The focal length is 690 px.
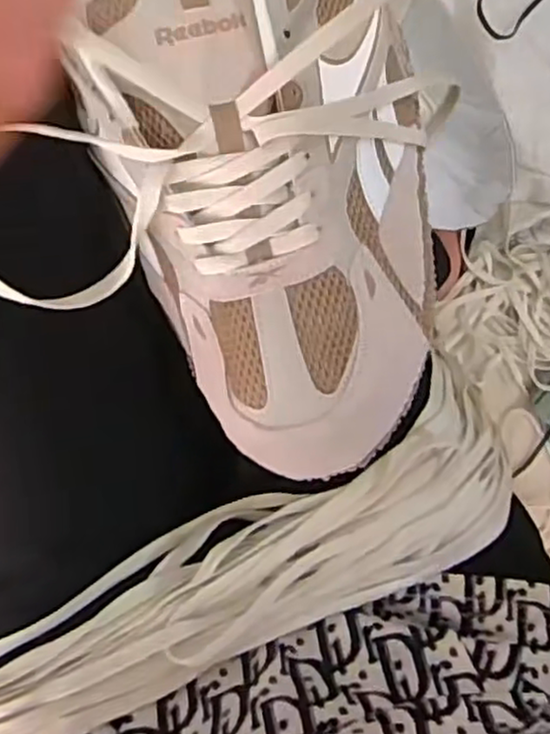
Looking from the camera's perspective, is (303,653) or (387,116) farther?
(303,653)

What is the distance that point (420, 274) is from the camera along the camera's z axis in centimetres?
32.1

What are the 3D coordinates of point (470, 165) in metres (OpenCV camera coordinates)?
(0.173, -0.179, 0.581)

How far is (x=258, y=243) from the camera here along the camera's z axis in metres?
0.294

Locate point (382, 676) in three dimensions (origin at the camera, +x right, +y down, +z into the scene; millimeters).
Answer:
(51, 137, 345)

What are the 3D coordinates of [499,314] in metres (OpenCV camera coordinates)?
(0.234, -0.060, 0.710)

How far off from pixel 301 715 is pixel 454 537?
0.102m

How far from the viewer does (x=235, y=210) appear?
29.1 cm

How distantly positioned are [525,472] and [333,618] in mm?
465

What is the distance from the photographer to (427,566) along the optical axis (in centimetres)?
34.8

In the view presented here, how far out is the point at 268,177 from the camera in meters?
0.286

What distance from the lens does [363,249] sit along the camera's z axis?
0.304m

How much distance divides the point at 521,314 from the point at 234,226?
0.481 m

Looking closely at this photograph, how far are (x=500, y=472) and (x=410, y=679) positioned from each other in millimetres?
107

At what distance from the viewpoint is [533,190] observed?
0.634 meters

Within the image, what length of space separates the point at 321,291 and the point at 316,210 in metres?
0.035

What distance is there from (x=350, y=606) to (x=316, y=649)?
25 millimetres

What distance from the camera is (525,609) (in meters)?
0.363

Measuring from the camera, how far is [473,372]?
72.7 cm

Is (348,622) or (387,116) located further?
(348,622)
